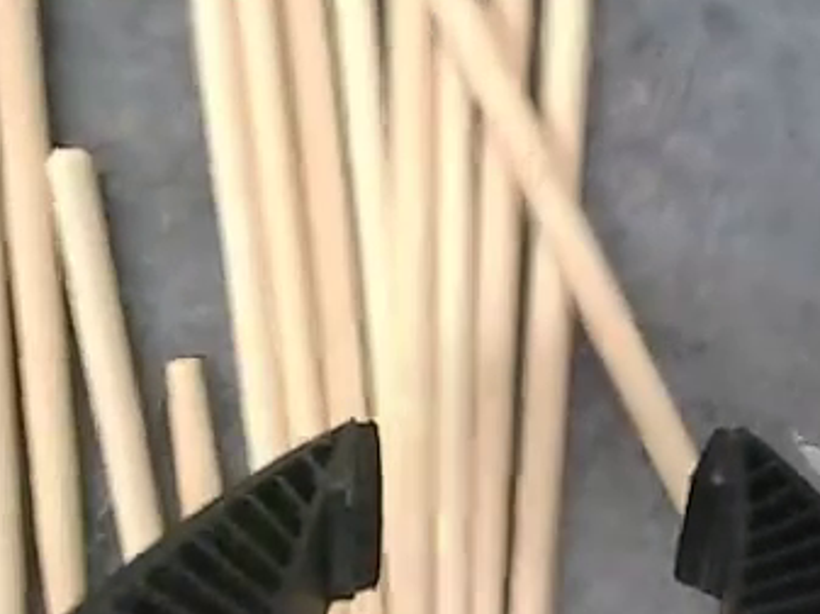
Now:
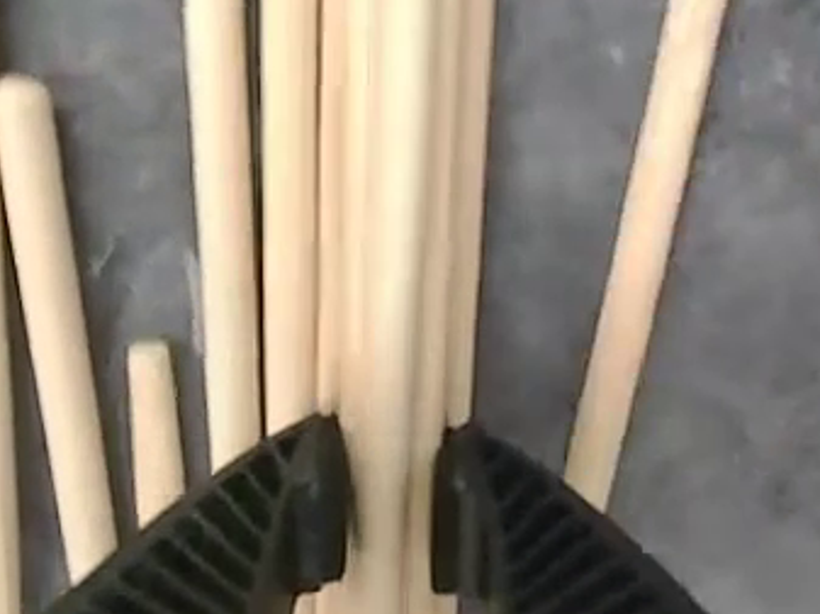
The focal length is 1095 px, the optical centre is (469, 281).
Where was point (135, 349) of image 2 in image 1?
[171, 362]
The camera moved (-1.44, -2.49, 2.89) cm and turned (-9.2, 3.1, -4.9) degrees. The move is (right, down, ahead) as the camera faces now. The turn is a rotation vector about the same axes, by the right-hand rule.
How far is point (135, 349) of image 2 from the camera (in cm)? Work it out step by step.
In image 1: (171, 362)
Lens distortion: small
Corrected for the turn = (171, 362) rotated by (9.2, -3.1, 4.9) degrees = (107, 157)
Disparity in y = 157 - 349 = -192 px
Pixels from centre = 157 - 281 = -124 px
Depth = (focal length × move down - pixels from centre × move ahead) / disparity = (1095 × (-2.49) - (-124) × 2.89) / (-192) = (-2726.55 - (-358.36)) / (-192) = -2368.19 / (-192) = 12.3 cm
